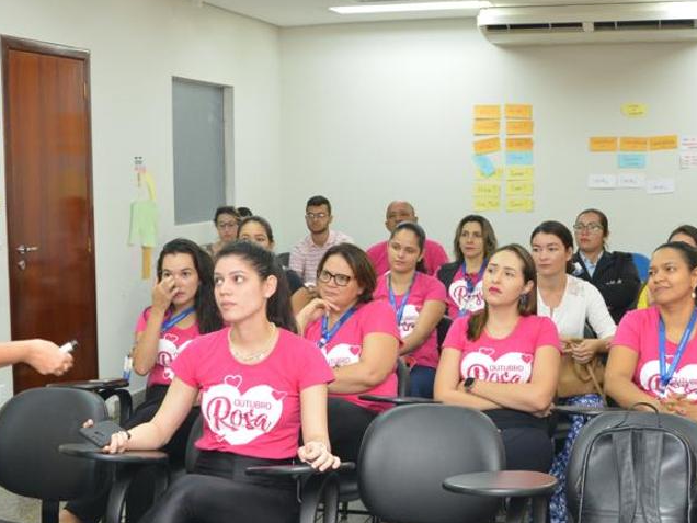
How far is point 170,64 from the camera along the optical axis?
7850mm

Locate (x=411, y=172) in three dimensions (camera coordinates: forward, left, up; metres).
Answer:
(9.56, -0.55, 0.77)

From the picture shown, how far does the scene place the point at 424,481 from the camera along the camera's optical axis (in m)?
3.20

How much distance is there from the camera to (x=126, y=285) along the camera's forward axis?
728 cm

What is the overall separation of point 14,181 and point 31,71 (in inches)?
25.3

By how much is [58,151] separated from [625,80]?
479cm

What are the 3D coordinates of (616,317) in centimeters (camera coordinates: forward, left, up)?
(586, -143, -30)

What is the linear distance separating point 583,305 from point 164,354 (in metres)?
1.82

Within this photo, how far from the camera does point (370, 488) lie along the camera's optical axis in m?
3.23

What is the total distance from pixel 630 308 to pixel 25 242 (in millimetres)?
3366

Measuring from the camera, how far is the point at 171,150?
7.88m

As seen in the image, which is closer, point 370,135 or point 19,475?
point 19,475

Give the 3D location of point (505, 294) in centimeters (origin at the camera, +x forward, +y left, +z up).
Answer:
(400, -57, -12)

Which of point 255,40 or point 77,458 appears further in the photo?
point 255,40

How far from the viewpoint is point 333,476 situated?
312 centimetres

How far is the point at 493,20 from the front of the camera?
8800 millimetres

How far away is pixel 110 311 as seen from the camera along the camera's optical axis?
23.2 feet

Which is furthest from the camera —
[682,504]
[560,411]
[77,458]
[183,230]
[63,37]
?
[183,230]

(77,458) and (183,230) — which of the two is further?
(183,230)

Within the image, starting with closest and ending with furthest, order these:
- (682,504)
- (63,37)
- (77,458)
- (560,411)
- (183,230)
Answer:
1. (682,504)
2. (77,458)
3. (560,411)
4. (63,37)
5. (183,230)

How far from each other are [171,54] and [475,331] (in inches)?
177

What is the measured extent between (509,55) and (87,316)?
4373 mm

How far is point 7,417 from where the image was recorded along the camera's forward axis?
3493 millimetres
